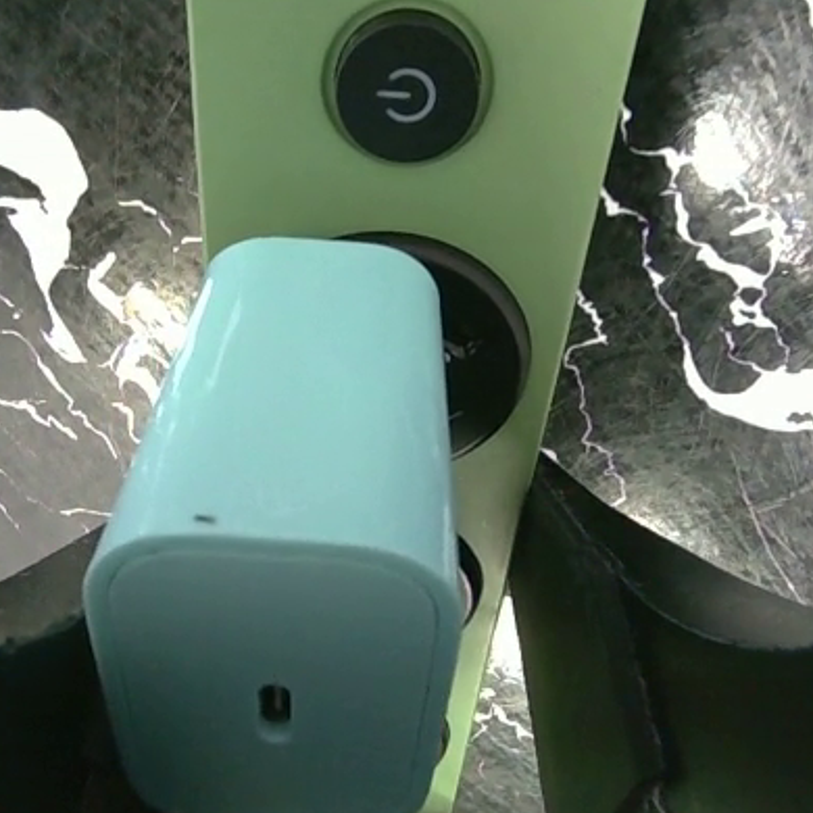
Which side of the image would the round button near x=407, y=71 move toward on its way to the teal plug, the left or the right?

Left

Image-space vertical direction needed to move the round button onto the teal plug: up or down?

Down

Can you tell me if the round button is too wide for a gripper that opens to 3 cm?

No

